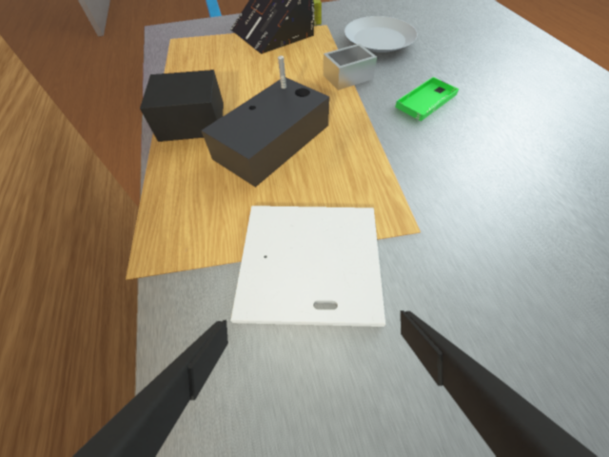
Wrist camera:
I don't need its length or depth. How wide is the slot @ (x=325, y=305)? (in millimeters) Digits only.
11
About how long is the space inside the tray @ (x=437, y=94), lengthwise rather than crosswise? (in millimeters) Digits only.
109
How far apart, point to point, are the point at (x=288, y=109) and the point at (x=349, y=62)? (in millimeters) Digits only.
243
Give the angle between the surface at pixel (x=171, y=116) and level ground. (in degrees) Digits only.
90
